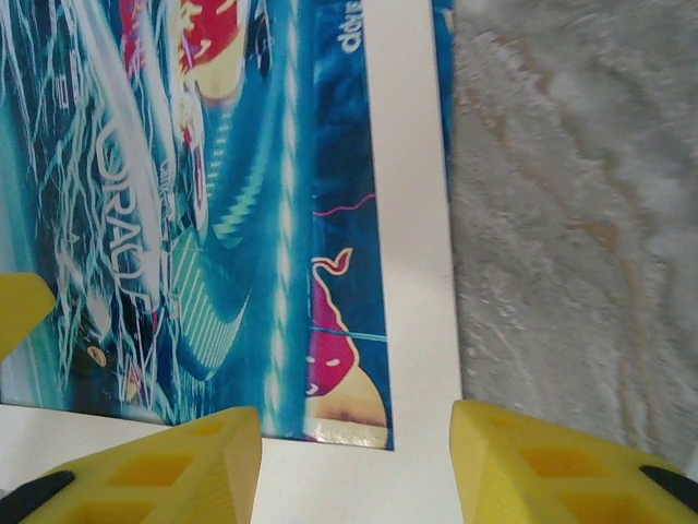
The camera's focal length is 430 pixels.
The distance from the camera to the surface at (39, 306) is 15.2 cm.
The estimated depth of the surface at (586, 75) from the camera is 12.9 cm.
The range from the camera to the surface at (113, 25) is 21.8 cm.
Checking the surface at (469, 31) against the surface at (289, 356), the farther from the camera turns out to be the surface at (289, 356).
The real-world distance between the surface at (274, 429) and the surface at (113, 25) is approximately 21.6 cm.
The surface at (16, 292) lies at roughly 14.6 cm from the camera.
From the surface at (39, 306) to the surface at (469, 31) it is 18.0 cm.
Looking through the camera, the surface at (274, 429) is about 17.3 cm away.
